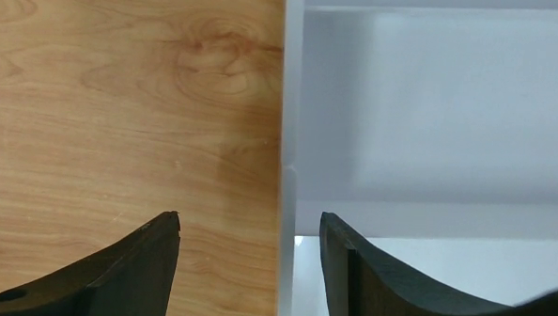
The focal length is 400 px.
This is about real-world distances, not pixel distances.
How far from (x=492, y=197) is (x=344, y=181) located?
0.224 ft

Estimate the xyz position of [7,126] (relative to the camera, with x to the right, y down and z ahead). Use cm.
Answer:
(-12.0, -1.4, 17.3)

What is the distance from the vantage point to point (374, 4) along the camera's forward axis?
0.528 ft

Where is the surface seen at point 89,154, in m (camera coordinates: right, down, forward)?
(-0.085, -0.001, 0.178)

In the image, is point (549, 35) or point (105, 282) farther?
point (549, 35)

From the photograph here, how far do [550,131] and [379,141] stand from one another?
0.073m

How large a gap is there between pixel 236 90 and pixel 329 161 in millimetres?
51

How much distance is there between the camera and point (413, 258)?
195 mm

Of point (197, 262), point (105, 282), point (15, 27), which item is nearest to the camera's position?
point (105, 282)

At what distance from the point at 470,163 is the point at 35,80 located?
0.192 meters

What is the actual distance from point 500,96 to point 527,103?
12mm

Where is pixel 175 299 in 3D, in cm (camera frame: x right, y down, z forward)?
(-5.3, 7.2, 20.1)

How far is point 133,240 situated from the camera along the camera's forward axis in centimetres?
11.0

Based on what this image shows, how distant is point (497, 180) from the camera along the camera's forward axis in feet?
0.602

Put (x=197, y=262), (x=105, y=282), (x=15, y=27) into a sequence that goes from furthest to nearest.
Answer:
(x=197, y=262), (x=15, y=27), (x=105, y=282)

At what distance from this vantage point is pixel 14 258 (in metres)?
0.193

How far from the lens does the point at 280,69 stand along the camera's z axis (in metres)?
0.168

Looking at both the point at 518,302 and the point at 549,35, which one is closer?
the point at 549,35

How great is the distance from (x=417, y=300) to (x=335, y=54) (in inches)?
4.62

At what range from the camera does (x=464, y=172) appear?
0.182 meters

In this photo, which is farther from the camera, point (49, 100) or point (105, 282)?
point (49, 100)

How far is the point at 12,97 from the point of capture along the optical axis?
0.170 meters

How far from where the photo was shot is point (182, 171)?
181 mm
